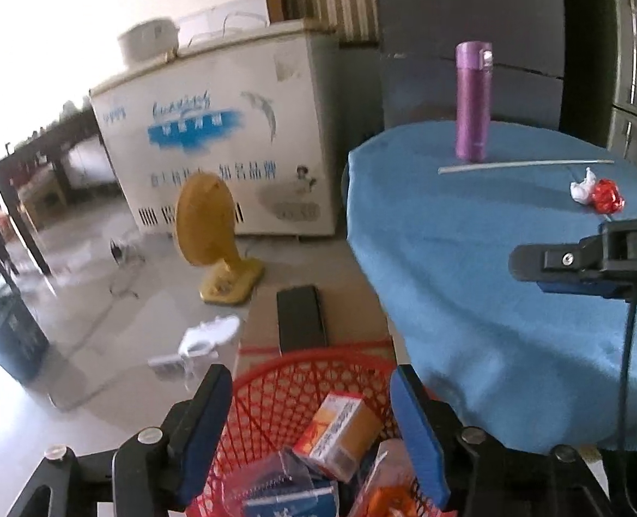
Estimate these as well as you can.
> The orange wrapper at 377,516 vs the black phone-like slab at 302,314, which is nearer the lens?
The orange wrapper
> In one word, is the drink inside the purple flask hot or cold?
Unknown
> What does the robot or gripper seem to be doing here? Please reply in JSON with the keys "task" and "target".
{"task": "apparently reaching toward a basket to pick up or place an item", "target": "red basket holding small packages"}
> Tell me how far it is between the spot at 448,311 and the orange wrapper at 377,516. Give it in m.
0.197 metres
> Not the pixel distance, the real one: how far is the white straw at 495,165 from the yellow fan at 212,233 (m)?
0.915 metres
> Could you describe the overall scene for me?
A gripper's two dark jaws with blue pads frame a red basket filled with small boxes and packets. To the right is a surface draped in blue cloth with a purple cylinder, a thin pale stick and a small red and white item on it. Behind them, a white chest freezer with blue lettering stands on a pale floor near a yellow object on a stand.
